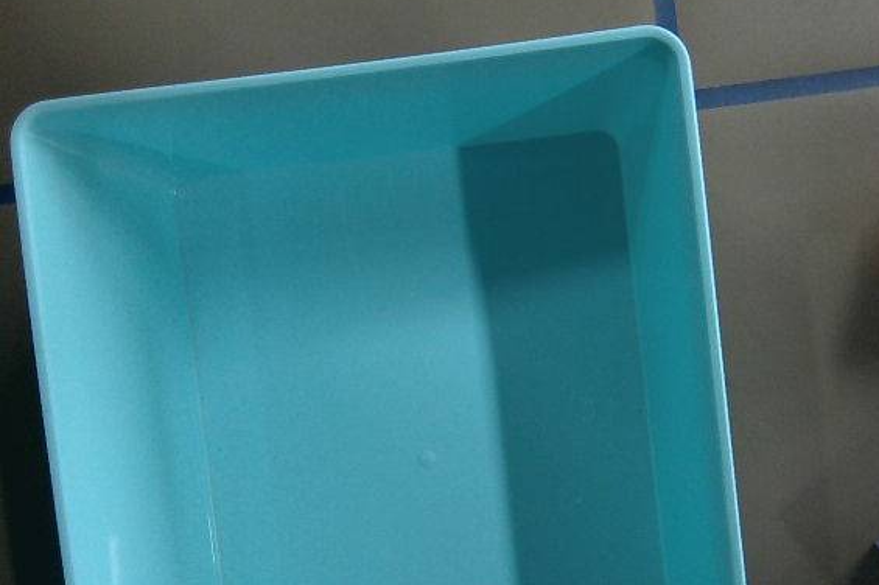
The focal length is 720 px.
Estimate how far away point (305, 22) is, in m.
0.355
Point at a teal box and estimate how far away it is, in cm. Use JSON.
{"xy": [375, 319], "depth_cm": 35.7}
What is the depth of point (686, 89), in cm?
25.4
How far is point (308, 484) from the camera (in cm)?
36.0
